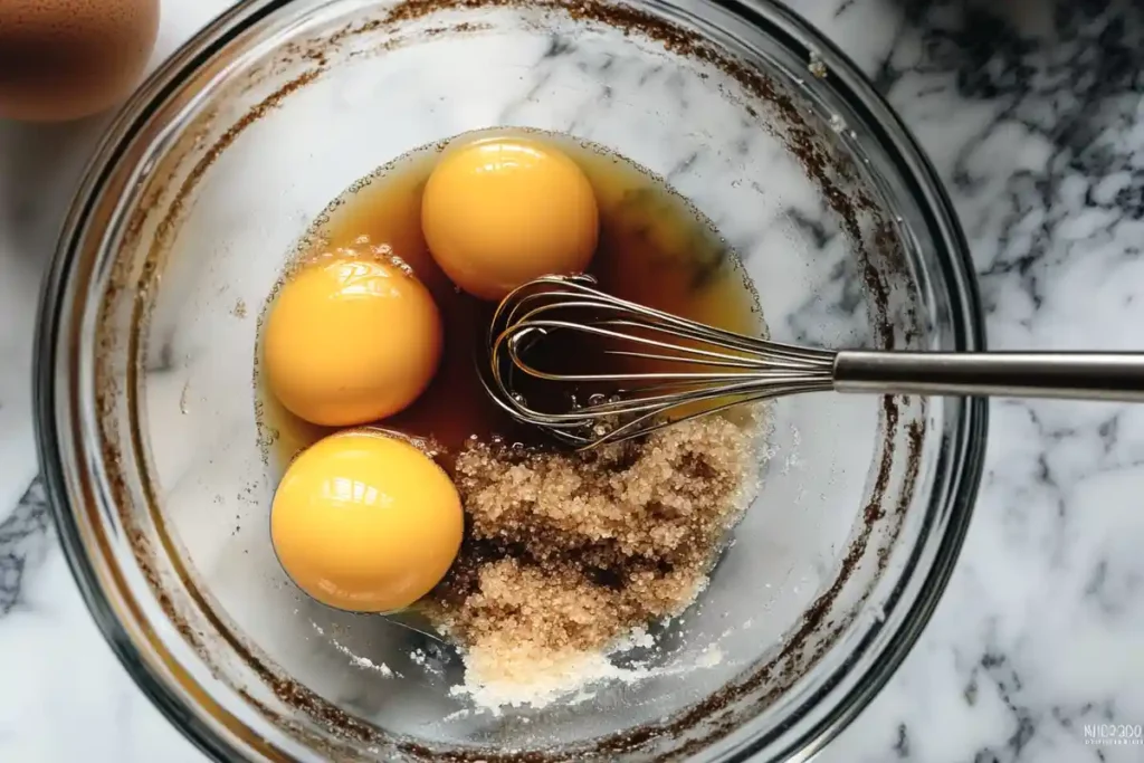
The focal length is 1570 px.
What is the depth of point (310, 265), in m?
0.38
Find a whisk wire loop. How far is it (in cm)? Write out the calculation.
Position in the image: (619, 341)
Edge pixels: (488, 351), (831, 379)
Span in the image = √((831 - 488)² + (379 - 351)²) = 344 px
Real span ≈ 8.2 cm
Distance = focal length · real span / span in the image = 1570 · 8.2 / 344 = 37.4 cm
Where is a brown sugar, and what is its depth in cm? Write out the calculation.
Position in the image: (587, 542)
Edge pixels: (442, 627), (754, 444)
Span in the image = √((754 - 442)² + (627 - 444)²) = 362 px
Real span ≈ 8.5 cm
Distance = focal length · real span / span in the image = 1570 · 8.5 / 362 = 36.9 cm
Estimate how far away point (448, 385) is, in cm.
38.8
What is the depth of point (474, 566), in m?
0.37
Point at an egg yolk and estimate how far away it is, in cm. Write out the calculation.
Position in the image: (366, 522)
Edge pixels: (273, 504), (460, 542)
Span in the image = √((460 - 273)² + (542 - 504)²) = 191 px
Real span ≈ 4.3 cm
Distance = focal length · real span / span in the image = 1570 · 4.3 / 191 = 35.3 cm
